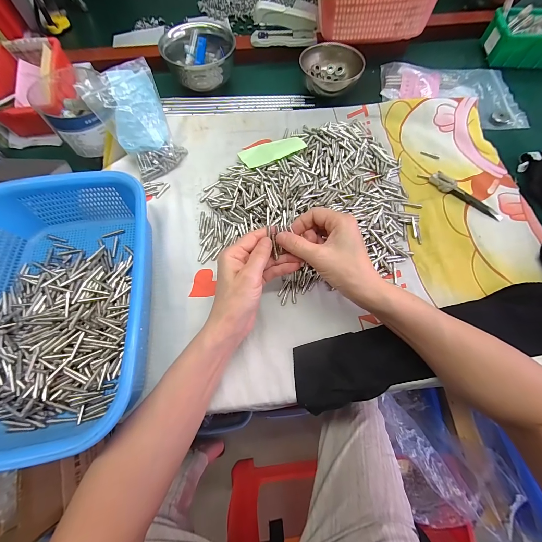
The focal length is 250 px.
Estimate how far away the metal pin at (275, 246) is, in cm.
27.4
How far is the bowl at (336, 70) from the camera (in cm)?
44.6
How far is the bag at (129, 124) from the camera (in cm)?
35.4
